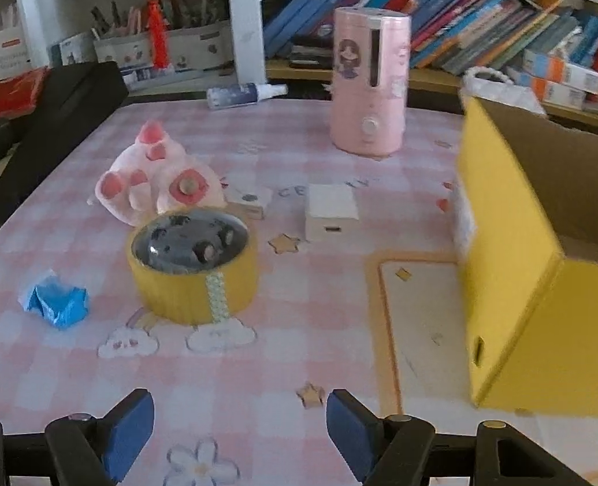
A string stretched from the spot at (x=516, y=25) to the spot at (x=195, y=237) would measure 66 cm.
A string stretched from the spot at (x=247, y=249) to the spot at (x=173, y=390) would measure 10 cm.
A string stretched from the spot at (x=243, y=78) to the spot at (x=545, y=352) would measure 56 cm.
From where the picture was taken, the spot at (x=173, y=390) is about 24 cm away.
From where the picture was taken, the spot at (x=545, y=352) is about 19 cm away.
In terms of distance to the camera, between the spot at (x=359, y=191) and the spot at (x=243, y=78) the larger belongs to the spot at (x=243, y=78).
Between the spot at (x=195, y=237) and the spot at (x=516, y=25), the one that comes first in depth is the spot at (x=195, y=237).
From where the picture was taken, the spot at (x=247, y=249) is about 28 cm away.
